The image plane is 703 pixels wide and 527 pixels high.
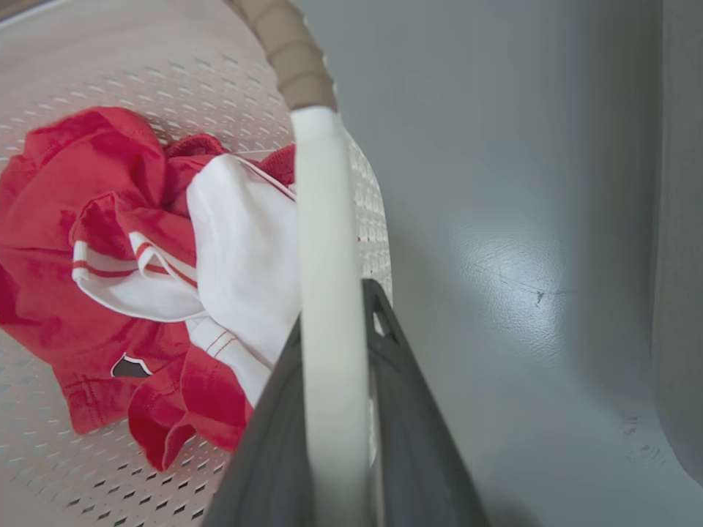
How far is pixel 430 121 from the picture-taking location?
38.6 centimetres

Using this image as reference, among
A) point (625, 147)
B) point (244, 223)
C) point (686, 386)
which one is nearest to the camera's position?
point (244, 223)

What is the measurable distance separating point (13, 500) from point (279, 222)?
231 mm

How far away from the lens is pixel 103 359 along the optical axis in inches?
8.09

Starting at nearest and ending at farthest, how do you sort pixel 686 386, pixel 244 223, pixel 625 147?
pixel 244 223 < pixel 686 386 < pixel 625 147

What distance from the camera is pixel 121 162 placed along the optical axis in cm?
16.8

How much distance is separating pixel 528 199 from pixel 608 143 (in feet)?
0.279

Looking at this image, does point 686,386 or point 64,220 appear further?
point 686,386

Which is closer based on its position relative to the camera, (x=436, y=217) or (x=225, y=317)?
(x=225, y=317)

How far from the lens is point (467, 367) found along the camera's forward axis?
1.242ft

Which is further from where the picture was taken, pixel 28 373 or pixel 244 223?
pixel 28 373

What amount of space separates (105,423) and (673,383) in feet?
1.162

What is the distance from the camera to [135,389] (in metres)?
0.217

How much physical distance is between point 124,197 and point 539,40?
15.78 inches

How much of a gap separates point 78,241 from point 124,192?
0.031 meters

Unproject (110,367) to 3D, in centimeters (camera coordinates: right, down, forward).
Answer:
(-14.7, 6.4, 20.8)

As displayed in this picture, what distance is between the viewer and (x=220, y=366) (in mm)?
172

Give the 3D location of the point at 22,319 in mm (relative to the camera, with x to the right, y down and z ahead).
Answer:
(-194, 33, 195)

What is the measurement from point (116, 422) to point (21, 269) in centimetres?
11.5

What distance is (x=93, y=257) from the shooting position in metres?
0.155

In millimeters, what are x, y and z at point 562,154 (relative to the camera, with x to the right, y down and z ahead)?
(202, -105, 352)

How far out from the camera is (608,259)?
34.3cm

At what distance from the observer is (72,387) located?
0.215 meters
